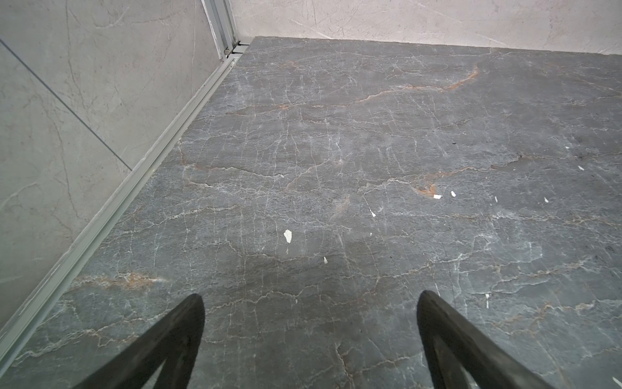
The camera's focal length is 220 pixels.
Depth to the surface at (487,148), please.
about 8.4 inches
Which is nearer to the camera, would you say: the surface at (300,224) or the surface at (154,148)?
the surface at (300,224)
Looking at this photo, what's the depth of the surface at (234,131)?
about 9.6 inches
